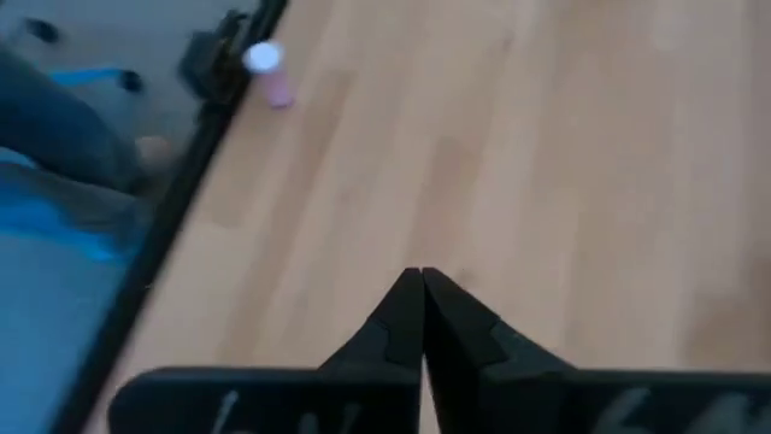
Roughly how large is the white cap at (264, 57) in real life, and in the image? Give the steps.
True span ≈ 3.2 cm
Edge pixels: (242, 57), (282, 57)
Span in pixels = 282 − 242 = 40 px
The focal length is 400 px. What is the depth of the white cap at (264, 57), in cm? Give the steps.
Distance from the camera = focal length × true span ÷ span in pixels = 400 × 3.2 ÷ 40 = 32.0 cm
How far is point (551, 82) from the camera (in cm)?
38.5
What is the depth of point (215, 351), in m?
0.309
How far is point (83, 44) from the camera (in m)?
1.363
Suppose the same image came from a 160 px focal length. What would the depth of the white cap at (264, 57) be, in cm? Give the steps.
Distance from the camera = focal length × true span ÷ span in pixels = 160 × 3.2 ÷ 40 = 12.8 cm
